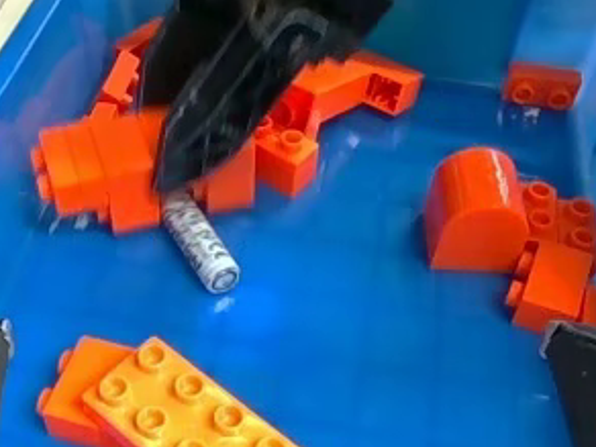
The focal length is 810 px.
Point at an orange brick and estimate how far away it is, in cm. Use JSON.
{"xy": [548, 290], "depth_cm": 25.6}
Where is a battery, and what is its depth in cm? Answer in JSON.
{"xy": [188, 225], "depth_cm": 27.5}
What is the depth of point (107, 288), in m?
0.273
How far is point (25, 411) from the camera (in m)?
0.244
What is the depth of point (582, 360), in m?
0.092
